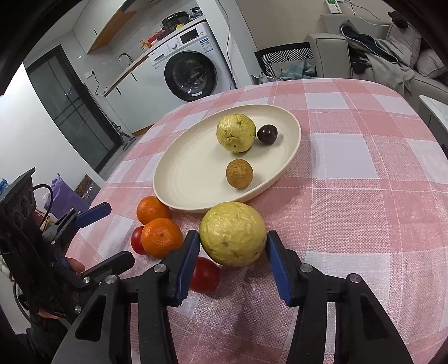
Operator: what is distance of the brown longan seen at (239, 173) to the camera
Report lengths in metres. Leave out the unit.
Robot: 0.159
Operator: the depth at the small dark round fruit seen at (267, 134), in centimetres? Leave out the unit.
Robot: 19.0
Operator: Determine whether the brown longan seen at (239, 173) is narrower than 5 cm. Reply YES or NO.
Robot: YES
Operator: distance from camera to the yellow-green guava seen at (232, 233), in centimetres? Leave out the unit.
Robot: 9.9
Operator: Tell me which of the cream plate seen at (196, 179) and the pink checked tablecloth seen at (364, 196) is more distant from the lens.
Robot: cream plate
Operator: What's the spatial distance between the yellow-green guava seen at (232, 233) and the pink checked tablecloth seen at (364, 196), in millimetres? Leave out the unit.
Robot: 121
